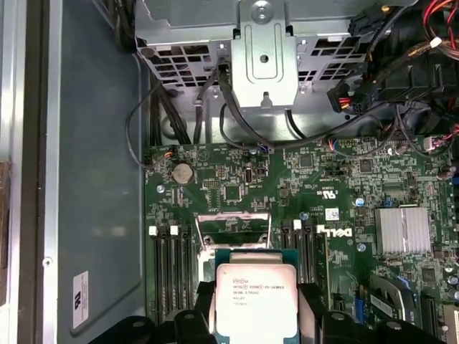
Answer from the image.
Suppose a robot must pull the chip at <366, 164>, not push it, so it lines up with the image centre. Which side of the chip at <366, 164> should the gripper hold, right or left?

Left.

If a grasp were aimed at the exact centre of this view, on which side of the chip at <366, 164> would the gripper close, left or right?

Left.

Would it be wrong to say the part of the green motherboard at <310, 200> is in the left half of the picture?

Yes.

